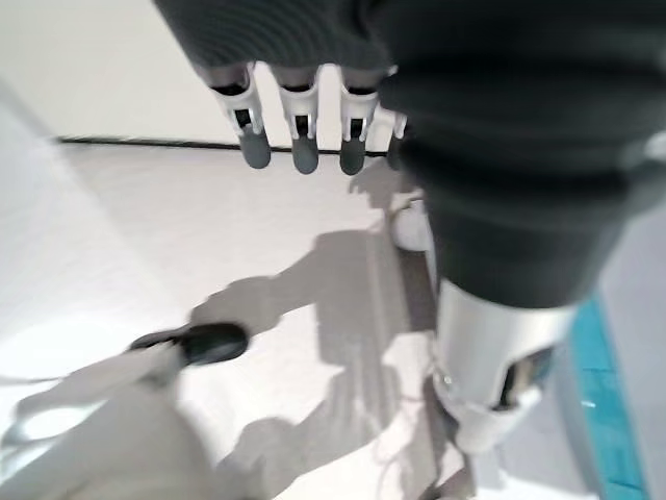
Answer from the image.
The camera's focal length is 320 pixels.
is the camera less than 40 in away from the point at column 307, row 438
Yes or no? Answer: Yes
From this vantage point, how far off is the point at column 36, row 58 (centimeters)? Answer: 44.2 cm
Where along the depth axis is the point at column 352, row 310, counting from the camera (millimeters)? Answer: 655 mm
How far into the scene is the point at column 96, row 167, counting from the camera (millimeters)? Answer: 591 mm
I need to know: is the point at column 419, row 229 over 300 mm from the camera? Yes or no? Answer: Yes
